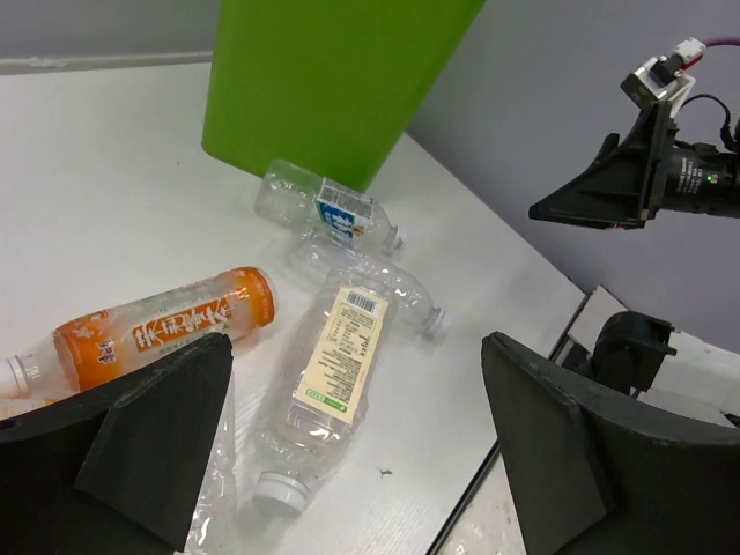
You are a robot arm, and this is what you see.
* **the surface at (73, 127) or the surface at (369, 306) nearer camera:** the surface at (369, 306)
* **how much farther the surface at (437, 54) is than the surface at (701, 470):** 40.2 cm
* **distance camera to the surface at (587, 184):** 38.6 cm
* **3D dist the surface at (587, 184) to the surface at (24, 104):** 58.7 cm
